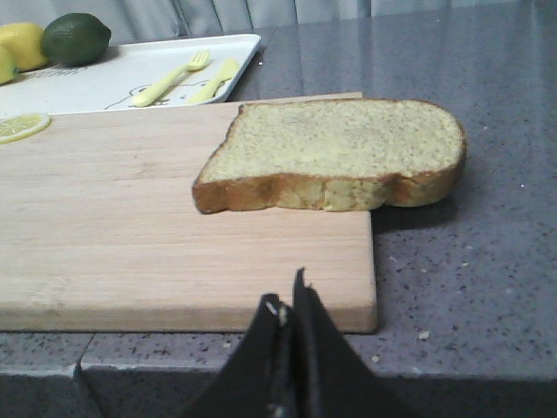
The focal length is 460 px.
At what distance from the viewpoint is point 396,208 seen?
26.3 centimetres

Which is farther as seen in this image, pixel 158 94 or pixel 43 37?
pixel 43 37

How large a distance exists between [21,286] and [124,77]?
390 millimetres

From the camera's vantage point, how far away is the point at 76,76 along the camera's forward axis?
576mm

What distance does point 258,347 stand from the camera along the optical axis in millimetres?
87

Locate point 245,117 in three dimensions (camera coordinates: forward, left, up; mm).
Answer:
(317, 23, 63)

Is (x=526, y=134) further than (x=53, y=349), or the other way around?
(x=526, y=134)

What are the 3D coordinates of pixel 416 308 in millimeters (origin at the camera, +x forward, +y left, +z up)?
(196, -58, -42)

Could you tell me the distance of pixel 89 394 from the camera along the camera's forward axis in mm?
197

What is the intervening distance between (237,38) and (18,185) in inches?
15.35

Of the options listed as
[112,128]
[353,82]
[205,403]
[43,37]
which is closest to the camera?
[205,403]

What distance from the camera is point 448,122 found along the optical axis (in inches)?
10.73

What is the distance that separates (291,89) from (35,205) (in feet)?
0.863

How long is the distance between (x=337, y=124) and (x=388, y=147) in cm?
4.6

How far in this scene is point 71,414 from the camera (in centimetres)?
20.2

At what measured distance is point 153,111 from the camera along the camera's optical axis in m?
0.394

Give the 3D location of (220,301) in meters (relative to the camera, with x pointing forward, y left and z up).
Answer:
(0.192, 0.024, -0.038)

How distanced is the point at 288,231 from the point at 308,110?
0.118m

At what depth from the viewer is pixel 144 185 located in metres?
0.286

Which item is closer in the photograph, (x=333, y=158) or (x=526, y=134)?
(x=333, y=158)

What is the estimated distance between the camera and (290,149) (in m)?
0.267

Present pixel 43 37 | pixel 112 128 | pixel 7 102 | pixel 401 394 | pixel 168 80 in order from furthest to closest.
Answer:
1. pixel 43 37
2. pixel 7 102
3. pixel 168 80
4. pixel 112 128
5. pixel 401 394

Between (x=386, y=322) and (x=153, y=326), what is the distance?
9.8 centimetres
